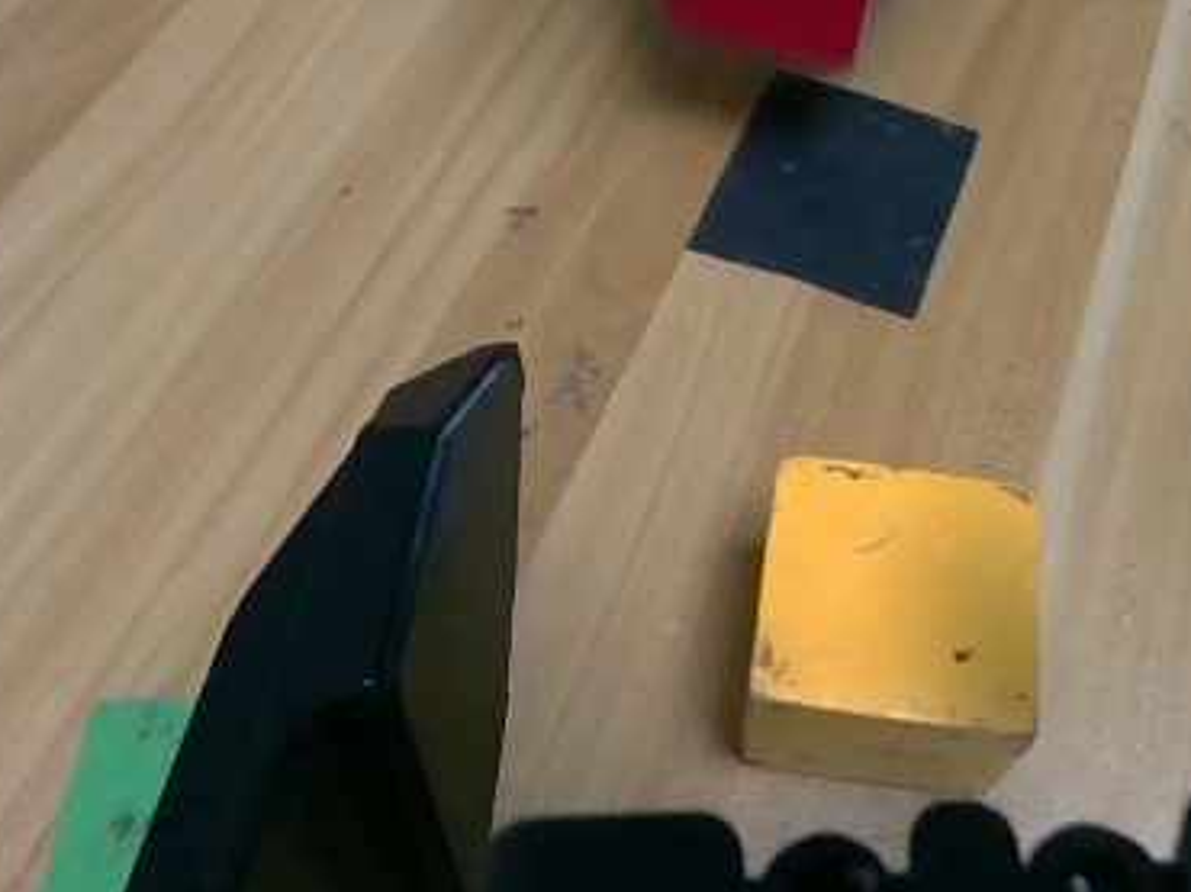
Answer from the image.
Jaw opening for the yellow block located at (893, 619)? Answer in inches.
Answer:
It measures about 1.6 inches.
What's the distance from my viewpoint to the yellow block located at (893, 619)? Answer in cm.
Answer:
Roughly 17.9 centimeters.
